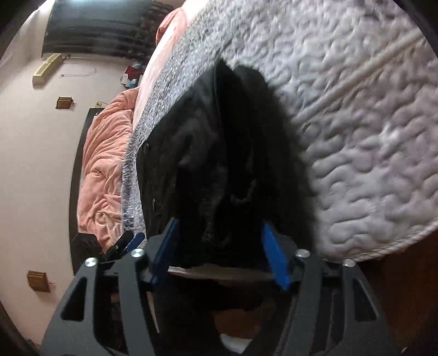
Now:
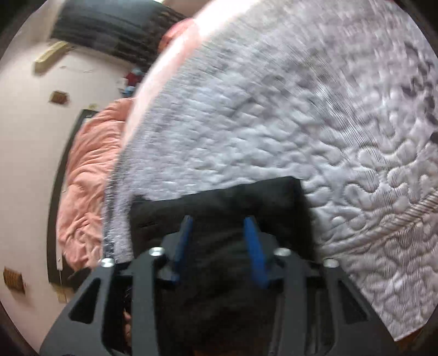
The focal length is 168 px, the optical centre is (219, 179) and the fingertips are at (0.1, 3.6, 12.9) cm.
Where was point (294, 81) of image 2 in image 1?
[253, 21]
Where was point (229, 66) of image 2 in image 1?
[210, 30]
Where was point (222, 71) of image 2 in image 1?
[206, 34]
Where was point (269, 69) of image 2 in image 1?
[236, 21]
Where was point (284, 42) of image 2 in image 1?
[246, 2]
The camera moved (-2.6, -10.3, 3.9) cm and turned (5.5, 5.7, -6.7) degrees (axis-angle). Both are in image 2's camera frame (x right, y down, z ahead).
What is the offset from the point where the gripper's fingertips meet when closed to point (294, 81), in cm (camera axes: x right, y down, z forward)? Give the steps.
Match in image 1: (253, 21)
Lens distortion: too large to triangulate
Estimated depth ≈ 15.0 cm
Right of the camera ≈ 8.3 cm
Down from the camera ≈ -10.9 cm
From the fingertips = (right, down, depth) − fingertips = (8.3, -10.9, 15.0) − (0.1, 3.6, 12.9) = (8.2, -14.5, 2.1) cm
Between the fingers? no
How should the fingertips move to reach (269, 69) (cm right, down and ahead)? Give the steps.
Match in image 1: (236, 21)
Lens distortion: too large to triangulate
Estimated depth ≈ 17.8 cm
Right of the camera ≈ 6.4 cm
Down from the camera ≈ -14.4 cm
From the fingertips = (right, down, depth) − fingertips = (6.4, -14.4, 17.8) − (0.1, 3.6, 12.9) = (6.3, -18.0, 4.9) cm
Between the fingers? no
